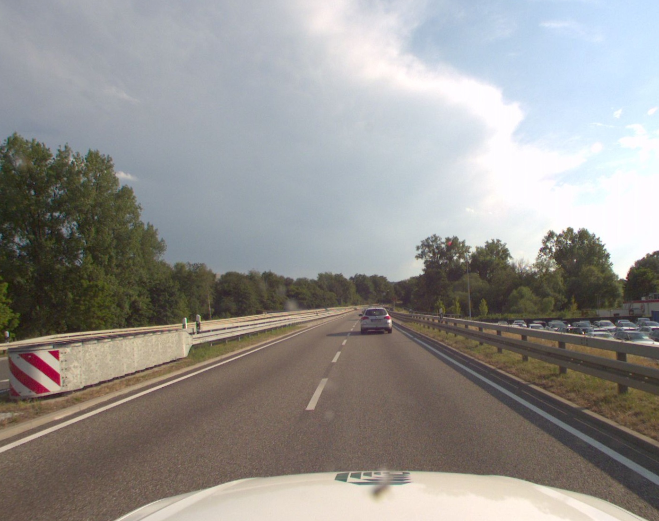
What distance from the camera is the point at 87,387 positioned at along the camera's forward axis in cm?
863

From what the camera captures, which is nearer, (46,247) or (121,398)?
(121,398)

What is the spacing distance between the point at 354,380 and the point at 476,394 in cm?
284

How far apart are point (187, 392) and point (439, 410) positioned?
4903mm

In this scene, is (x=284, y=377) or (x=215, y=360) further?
(x=215, y=360)

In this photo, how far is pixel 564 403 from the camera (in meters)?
6.34

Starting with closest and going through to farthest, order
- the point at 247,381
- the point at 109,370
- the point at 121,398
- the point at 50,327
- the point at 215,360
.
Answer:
the point at 121,398 < the point at 109,370 < the point at 247,381 < the point at 215,360 < the point at 50,327

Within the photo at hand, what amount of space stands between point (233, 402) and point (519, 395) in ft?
16.0

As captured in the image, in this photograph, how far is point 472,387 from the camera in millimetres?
8315

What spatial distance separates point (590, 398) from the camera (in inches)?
249

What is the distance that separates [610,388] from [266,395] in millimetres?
5702

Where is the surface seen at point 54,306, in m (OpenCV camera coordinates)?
(-45.12, 7.87, 80.17)

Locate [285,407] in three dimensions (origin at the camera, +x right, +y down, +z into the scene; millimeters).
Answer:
(-653, 2289, 7115)

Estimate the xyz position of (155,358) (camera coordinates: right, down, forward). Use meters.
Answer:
(-4.26, 2.44, 11.73)

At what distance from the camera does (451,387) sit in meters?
8.52

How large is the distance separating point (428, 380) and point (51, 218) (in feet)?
292

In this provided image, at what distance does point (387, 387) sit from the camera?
862 centimetres

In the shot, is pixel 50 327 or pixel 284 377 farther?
pixel 50 327

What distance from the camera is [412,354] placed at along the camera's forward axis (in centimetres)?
1526

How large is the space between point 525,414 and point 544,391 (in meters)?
1.51

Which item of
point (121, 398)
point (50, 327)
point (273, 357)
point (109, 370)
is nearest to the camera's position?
point (121, 398)

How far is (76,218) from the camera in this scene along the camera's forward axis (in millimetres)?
84373

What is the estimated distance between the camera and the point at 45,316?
79.2 meters
